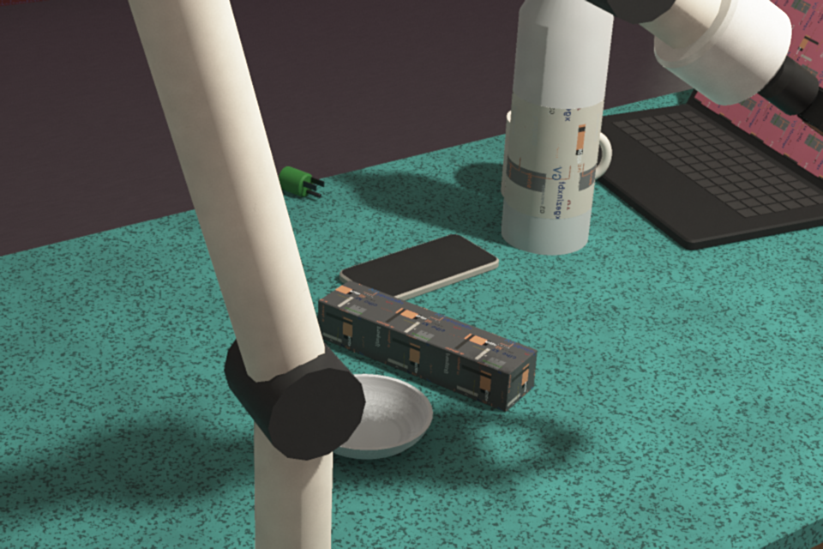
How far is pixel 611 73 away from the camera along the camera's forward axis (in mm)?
3928

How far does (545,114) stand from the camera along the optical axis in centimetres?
135.8

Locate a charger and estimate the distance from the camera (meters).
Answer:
(299,182), 1.502 meters

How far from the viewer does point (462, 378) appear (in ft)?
3.915

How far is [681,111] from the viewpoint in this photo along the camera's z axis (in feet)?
5.709

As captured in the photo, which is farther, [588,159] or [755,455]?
[588,159]

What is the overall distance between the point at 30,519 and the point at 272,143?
7.976 feet

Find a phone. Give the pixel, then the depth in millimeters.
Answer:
(423,267), 1376 millimeters

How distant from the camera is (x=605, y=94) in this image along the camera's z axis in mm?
3787

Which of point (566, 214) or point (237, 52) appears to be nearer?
point (237, 52)

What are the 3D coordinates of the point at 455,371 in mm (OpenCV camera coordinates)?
(36, 80, 1195)

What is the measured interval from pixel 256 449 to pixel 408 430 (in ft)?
0.917

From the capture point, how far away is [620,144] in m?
1.645

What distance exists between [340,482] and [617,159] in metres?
0.654

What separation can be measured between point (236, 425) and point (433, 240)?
35.4 cm

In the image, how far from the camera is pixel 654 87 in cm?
385.2

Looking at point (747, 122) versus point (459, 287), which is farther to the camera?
point (747, 122)

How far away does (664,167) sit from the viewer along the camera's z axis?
159.4 cm

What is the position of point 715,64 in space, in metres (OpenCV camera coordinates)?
(0.191, -0.132, 0.910)
